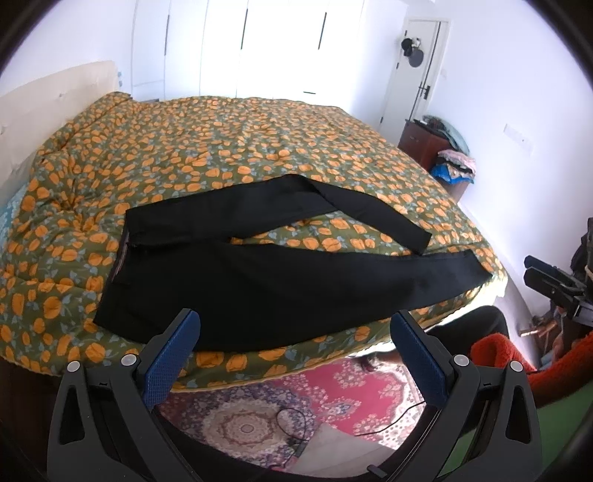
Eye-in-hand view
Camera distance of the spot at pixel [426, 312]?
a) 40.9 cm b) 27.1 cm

a) 40.9 cm

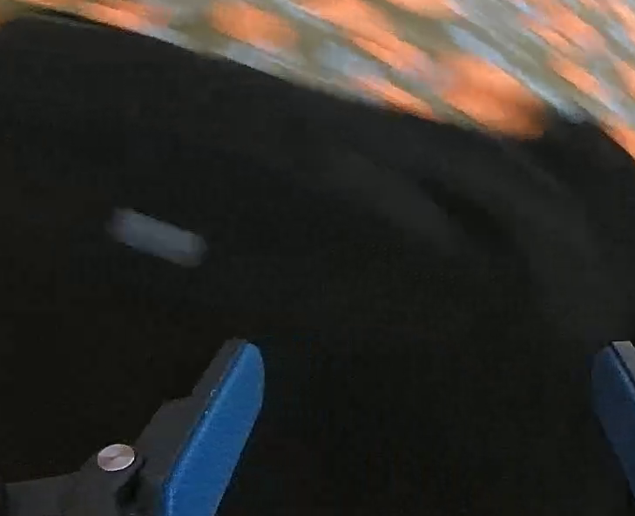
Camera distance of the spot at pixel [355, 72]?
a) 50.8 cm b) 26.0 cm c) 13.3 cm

b) 26.0 cm

